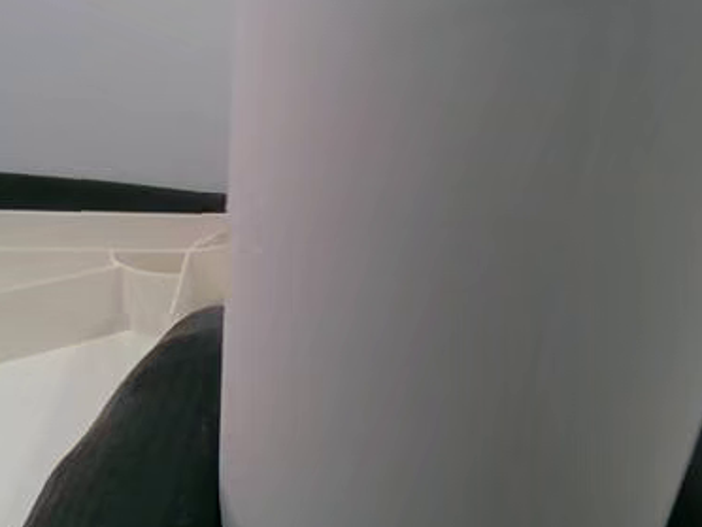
> Q: distance between pixel (485, 331) and pixel (219, 510) (centimeters)?
About 2.5 centimetres apart.
> Q: distance between pixel (129, 288) and pixel (140, 61) (centimeters)?
About 19.0 centimetres apart.
> Q: distance between pixel (661, 135) and pixel (51, 16) (centimeters)?
About 53.6 centimetres apart.
> Tell me which of pixel (140, 61) and pixel (485, 331) is more distant from the lens.
Pixel (140, 61) is the farther one.
> What depth would a depth sensor at the camera report for pixel (404, 123) (centimeters)?
I'd estimate 5.4 centimetres.
> Depth estimate for pixel (219, 510), please. Answer in centimeters.
I'd say 6.0 centimetres.
